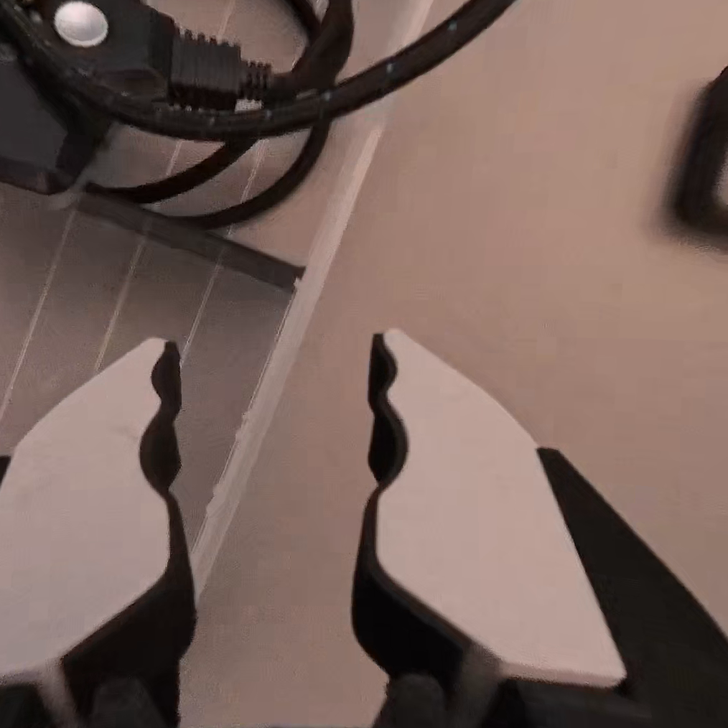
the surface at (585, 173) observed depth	24.2cm.
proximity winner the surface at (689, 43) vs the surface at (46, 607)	The surface at (46, 607).
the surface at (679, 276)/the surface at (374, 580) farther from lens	The surface at (679, 276).
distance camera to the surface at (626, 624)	7.1cm.
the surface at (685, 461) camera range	24.2cm.
